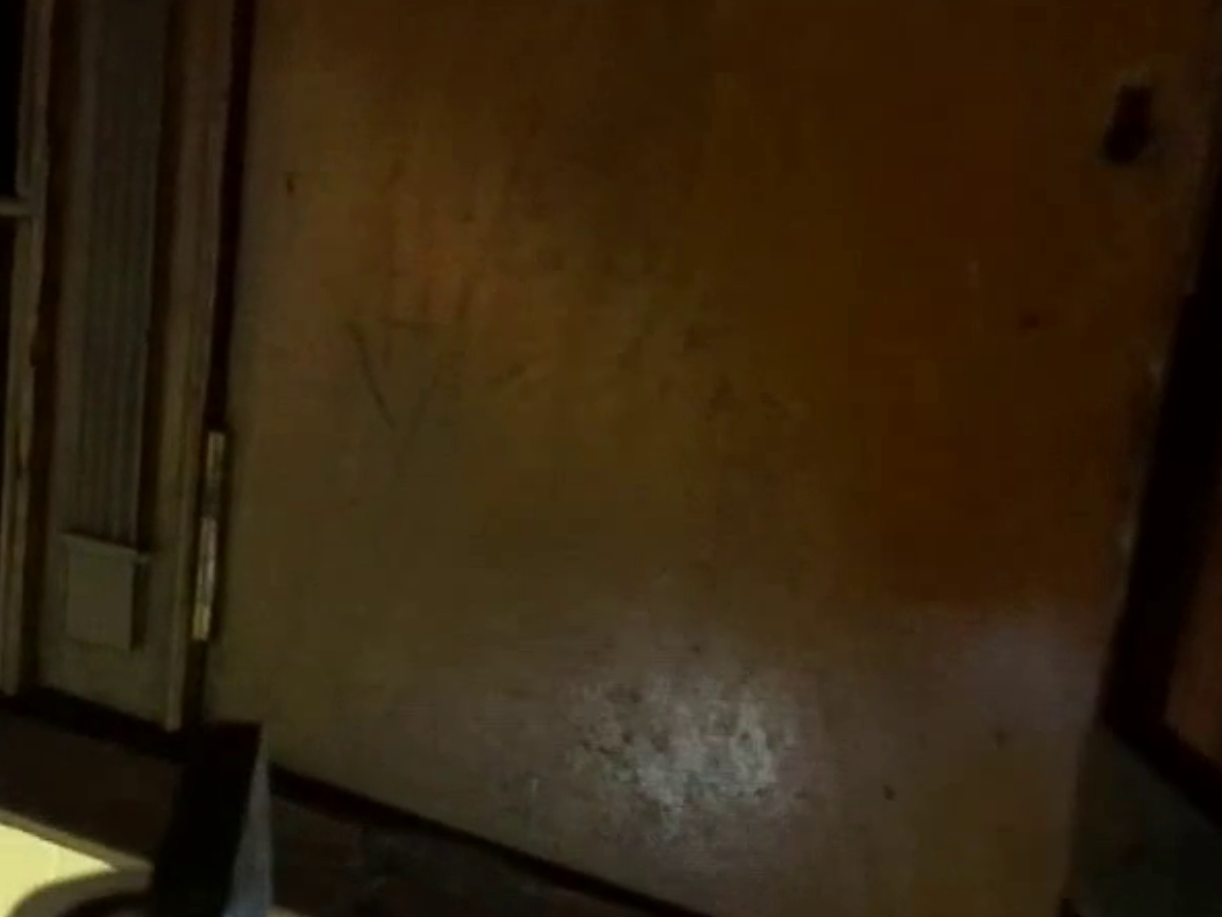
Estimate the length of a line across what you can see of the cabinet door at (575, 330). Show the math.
Real size ≈ 14.2 cm
Opposite edges: (240, 281), (1149, 416)
Size in pixels = √((1149 − 240)² + (416 − 281)²) = 919 px
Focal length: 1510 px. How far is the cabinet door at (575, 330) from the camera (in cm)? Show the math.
Distance = focal length × real size ÷ size in pixels = 1510 × 14.2 ÷ 919 = 23.3 cm
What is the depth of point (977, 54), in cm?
19.1
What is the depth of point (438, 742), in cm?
25.0
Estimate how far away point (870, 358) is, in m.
0.203
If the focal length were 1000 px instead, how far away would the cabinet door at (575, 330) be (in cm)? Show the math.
Distance = focal length × real size ÷ size in pixels = 1000 × 14.2 ÷ 919 = 15.5 cm
